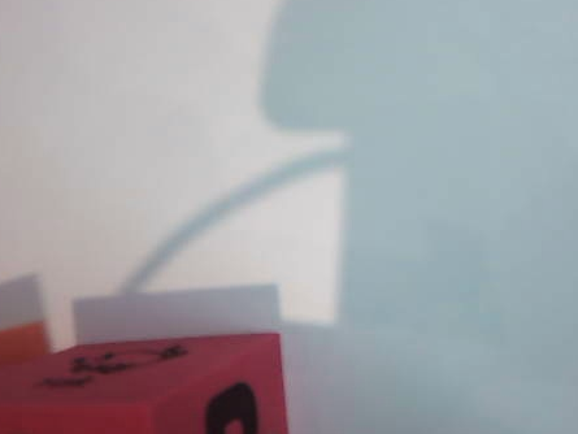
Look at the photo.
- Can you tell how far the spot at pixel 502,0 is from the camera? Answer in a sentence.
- The range from the camera to the spot at pixel 502,0 is 112mm.
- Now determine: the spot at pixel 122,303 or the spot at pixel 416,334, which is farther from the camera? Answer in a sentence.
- Comparing the spot at pixel 416,334 and the spot at pixel 122,303, the more distant object is the spot at pixel 122,303.
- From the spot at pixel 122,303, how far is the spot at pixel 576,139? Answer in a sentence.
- The real-world distance between the spot at pixel 122,303 and the spot at pixel 576,139 is approximately 103mm.
